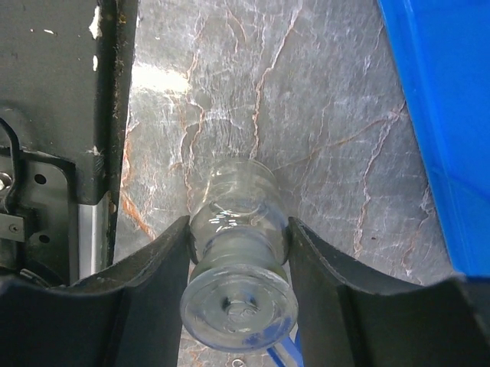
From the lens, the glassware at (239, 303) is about 9.8cm away.
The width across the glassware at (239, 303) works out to 4.0cm.
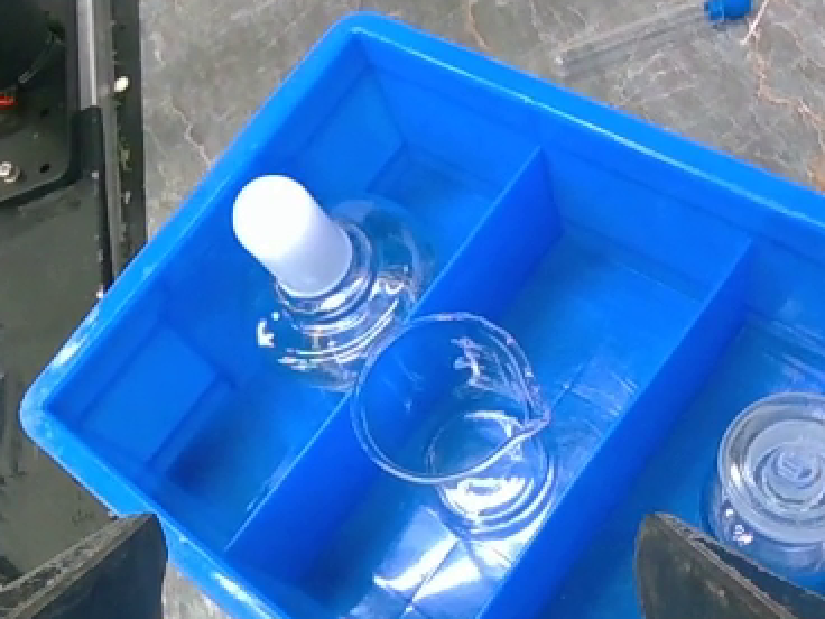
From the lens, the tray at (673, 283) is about 33.3cm away.
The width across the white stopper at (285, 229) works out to 2.6cm.
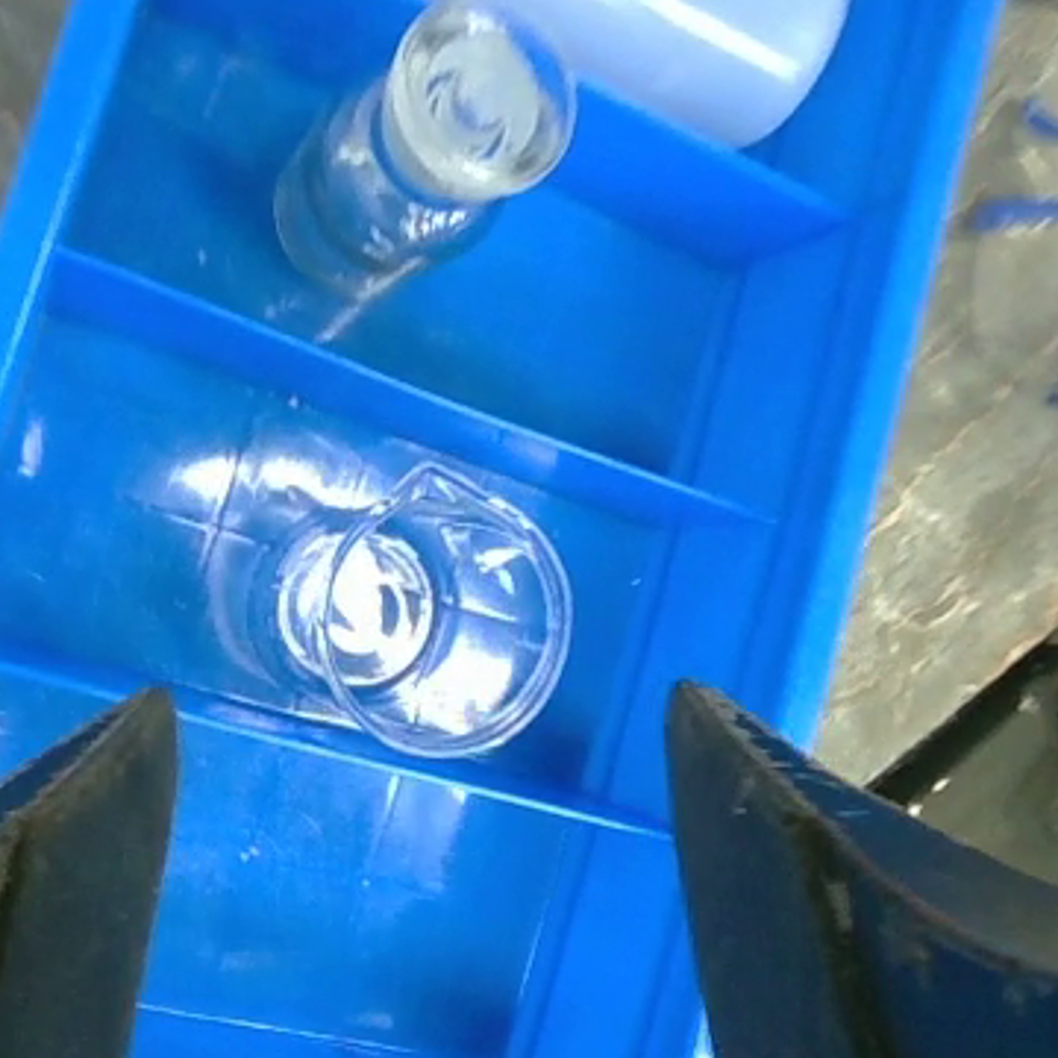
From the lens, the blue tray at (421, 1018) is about 31.6cm away.
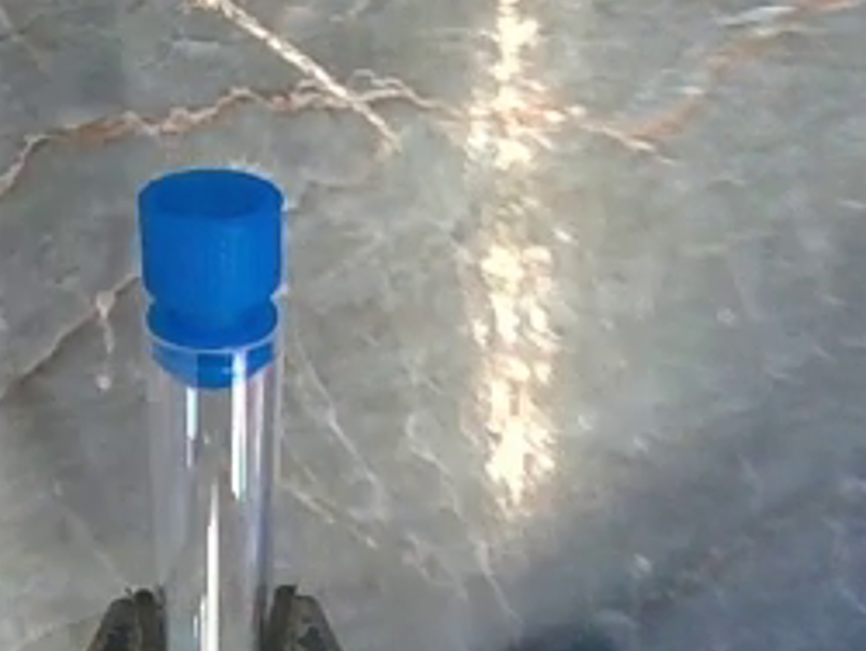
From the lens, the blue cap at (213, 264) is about 11.3cm away.
